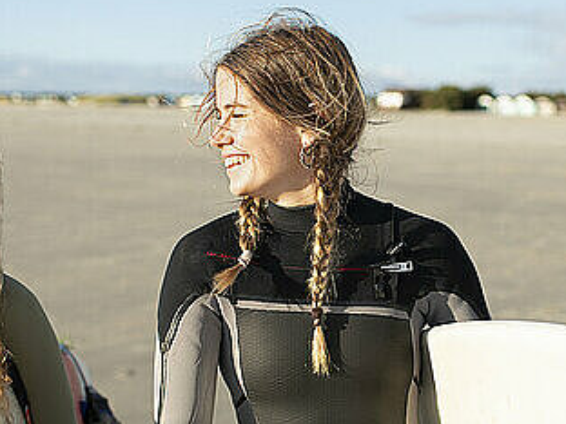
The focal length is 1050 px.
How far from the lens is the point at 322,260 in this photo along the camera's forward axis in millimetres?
1901

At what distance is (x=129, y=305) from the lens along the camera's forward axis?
640cm

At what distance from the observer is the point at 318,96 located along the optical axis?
6.29 ft

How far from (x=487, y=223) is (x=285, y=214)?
349 inches

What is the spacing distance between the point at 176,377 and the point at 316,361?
0.25m

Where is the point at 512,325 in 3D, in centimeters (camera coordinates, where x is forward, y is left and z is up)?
(201, -44, -22)

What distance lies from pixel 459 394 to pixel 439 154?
63.6ft

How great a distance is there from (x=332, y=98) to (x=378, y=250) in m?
0.29

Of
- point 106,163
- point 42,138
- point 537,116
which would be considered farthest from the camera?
point 537,116

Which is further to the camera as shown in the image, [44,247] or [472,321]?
[44,247]

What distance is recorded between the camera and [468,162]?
19092mm

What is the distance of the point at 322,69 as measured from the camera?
6.33 ft

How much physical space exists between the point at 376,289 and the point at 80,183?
39.9ft

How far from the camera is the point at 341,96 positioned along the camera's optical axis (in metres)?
1.93

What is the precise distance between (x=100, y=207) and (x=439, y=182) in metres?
5.77

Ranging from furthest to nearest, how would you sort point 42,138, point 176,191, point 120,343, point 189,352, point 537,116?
point 537,116 > point 42,138 > point 176,191 > point 120,343 > point 189,352

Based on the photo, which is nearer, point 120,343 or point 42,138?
point 120,343

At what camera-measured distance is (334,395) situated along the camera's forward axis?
1.92 meters

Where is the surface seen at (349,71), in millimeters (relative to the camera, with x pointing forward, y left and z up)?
(1949, -123, 261)

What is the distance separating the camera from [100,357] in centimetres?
523

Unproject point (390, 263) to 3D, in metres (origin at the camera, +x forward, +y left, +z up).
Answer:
(1.93, -0.20, -0.10)

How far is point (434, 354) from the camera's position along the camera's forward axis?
2018mm
